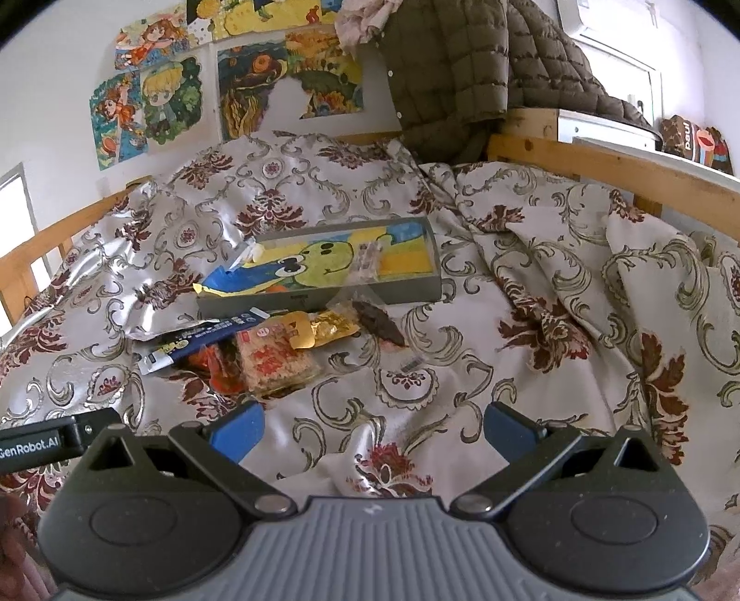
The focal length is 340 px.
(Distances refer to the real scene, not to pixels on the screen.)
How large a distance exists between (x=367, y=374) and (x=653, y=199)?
1.487 feet

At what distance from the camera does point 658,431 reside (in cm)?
19.7

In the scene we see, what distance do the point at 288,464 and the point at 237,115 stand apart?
3.933ft

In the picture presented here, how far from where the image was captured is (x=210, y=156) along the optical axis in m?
0.795

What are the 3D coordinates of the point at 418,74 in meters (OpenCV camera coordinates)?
(0.121, -0.666, 0.748)

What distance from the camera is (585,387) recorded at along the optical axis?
0.229 m

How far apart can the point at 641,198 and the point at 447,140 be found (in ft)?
1.835

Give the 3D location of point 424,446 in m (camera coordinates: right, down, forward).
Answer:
(0.039, 0.095, 0.247)

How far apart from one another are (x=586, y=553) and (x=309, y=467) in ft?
0.839

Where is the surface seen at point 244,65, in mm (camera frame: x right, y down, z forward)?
(-459, -905, 900)

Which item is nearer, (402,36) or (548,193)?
(548,193)

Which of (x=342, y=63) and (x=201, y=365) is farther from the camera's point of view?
(x=342, y=63)

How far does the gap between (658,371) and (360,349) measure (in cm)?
31.0

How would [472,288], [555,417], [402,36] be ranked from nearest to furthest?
[555,417] < [472,288] < [402,36]

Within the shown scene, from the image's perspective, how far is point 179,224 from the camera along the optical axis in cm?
65.0

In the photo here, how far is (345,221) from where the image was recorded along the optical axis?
0.692 metres

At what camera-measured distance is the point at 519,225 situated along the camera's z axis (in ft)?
1.436

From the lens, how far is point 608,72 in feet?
3.568

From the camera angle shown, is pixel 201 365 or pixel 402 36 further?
pixel 402 36

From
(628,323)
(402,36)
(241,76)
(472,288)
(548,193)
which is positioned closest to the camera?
(628,323)

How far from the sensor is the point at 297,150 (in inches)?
31.48

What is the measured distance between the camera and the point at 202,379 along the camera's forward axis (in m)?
0.325

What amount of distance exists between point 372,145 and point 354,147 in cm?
14.5
